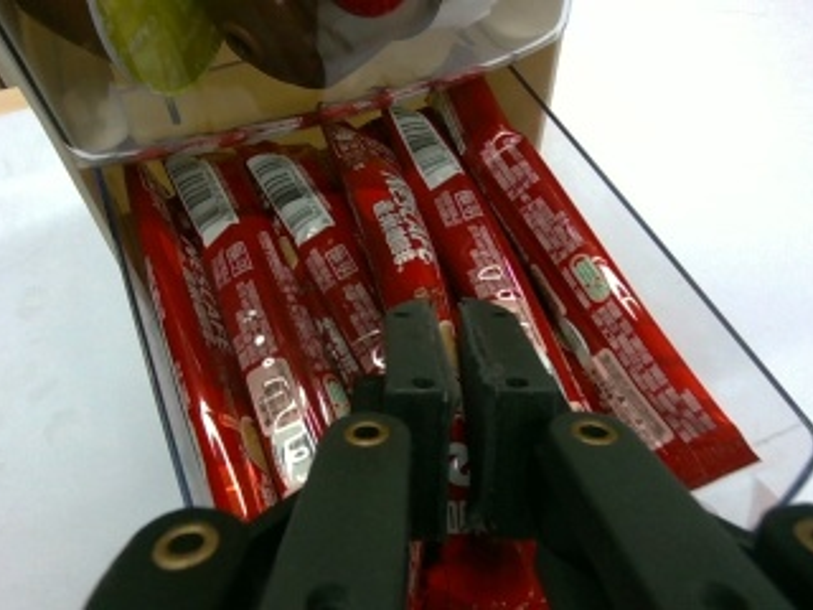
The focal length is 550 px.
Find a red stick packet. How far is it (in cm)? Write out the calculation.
Position in the image: (654, 392)
Edge pixels: (551, 309), (613, 265)
Size in pixels = sqrt((613 - 551)**2 + (309 - 265)**2) = 76 px
True size ~ 1.9 cm
Depth = focal length * true size / size in pixels = 550 * 1.9 / 76 = 13.8 cm
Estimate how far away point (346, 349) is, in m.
0.142
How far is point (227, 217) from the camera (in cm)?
15.3
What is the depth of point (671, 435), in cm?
12.6
